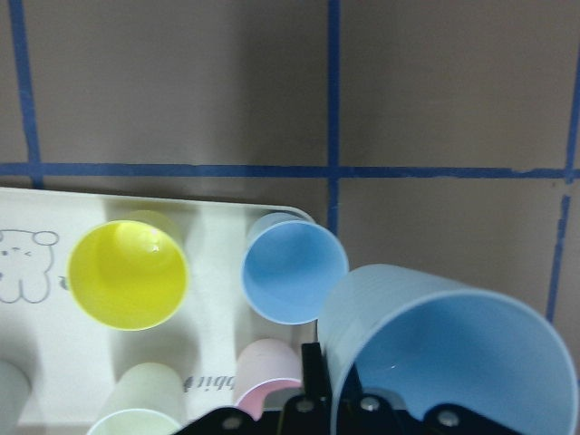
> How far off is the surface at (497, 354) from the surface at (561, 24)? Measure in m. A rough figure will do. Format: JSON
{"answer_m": 0.36}
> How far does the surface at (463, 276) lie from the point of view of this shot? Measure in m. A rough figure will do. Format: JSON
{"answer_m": 0.42}
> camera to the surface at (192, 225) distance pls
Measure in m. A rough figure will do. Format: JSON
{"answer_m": 0.36}
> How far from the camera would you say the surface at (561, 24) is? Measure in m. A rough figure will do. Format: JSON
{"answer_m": 0.38}
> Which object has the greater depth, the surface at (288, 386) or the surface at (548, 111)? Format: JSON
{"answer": "surface at (548, 111)"}
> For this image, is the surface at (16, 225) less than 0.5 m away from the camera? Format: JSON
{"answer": true}
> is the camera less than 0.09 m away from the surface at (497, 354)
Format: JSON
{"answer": false}
